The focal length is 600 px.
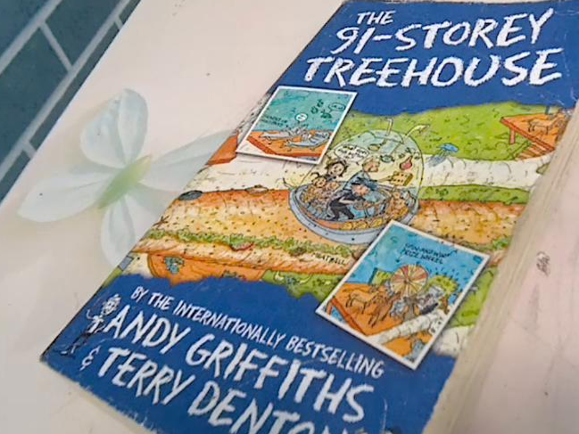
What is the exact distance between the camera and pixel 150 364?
197 millimetres

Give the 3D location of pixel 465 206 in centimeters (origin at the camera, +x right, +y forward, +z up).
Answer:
(5.7, 18.5, 0.3)

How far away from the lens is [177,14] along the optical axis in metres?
0.373

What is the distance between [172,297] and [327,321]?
0.191ft

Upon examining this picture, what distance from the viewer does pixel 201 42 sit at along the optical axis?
34.8 cm

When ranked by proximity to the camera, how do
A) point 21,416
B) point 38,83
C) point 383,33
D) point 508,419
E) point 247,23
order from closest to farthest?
point 508,419 → point 21,416 → point 383,33 → point 247,23 → point 38,83

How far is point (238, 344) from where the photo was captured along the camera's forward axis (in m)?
0.189

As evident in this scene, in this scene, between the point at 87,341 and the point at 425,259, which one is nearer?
the point at 425,259

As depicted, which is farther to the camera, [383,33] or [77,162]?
[77,162]

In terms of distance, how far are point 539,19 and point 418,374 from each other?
145mm

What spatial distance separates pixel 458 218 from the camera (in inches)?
7.21

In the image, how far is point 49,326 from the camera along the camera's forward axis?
25.8cm

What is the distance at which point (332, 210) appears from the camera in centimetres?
20.9

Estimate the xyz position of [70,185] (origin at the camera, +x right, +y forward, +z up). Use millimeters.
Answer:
(-99, 305, 15)

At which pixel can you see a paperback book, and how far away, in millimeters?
(340, 260), 194 millimeters

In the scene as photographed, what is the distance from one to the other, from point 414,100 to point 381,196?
4.6 cm

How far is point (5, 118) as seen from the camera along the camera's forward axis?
39.6cm

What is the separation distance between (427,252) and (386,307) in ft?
0.068
